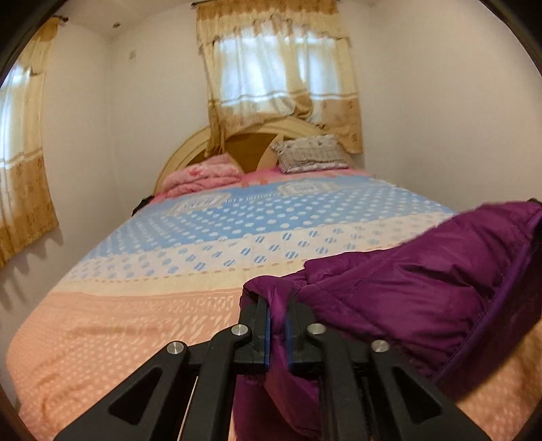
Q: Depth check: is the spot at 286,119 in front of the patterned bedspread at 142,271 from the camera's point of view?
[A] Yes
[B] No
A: [B] No
